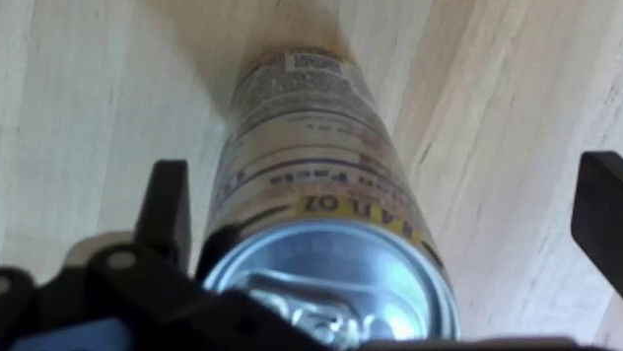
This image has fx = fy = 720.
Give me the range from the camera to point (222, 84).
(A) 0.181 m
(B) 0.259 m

B

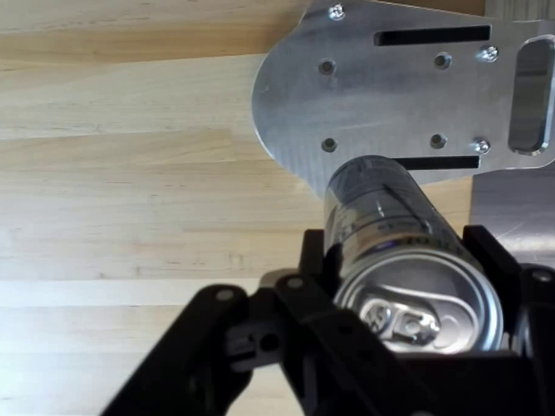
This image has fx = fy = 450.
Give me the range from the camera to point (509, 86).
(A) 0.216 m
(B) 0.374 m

B

